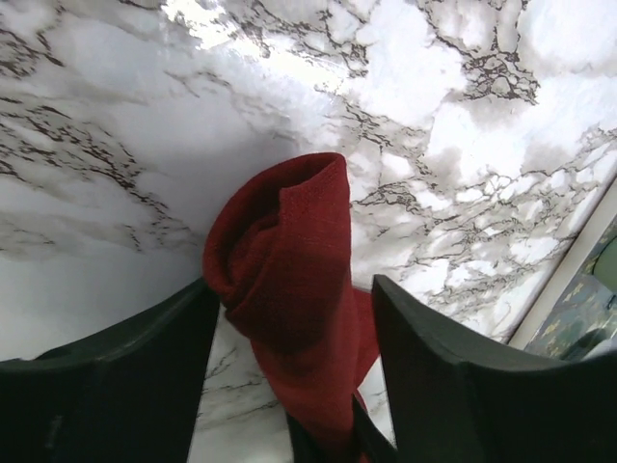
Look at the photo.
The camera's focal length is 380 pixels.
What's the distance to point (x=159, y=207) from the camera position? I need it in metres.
roughly 0.127 metres

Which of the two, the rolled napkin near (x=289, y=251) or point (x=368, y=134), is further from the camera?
point (x=368, y=134)

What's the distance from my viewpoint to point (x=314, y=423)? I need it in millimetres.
roughly 167 millimetres

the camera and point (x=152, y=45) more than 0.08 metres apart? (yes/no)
yes

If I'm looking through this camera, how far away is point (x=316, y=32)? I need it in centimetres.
roughly 12.6 centimetres

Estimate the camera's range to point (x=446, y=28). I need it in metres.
roughly 0.152 metres

